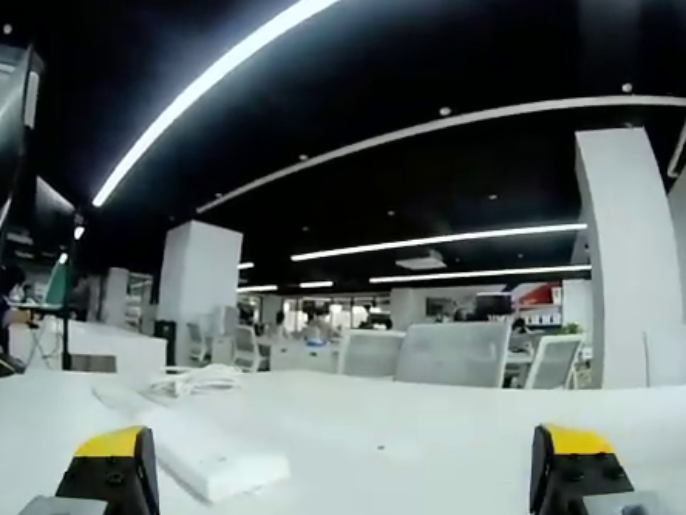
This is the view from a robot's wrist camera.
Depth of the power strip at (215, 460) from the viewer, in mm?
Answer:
228 mm
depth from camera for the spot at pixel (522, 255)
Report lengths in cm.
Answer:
446.6 cm
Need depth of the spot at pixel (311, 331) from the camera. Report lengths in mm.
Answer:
4677 mm
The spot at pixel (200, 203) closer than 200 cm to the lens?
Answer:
no
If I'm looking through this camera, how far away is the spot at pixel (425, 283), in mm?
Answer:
4799 mm
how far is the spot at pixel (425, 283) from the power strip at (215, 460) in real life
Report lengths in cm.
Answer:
477.2 cm
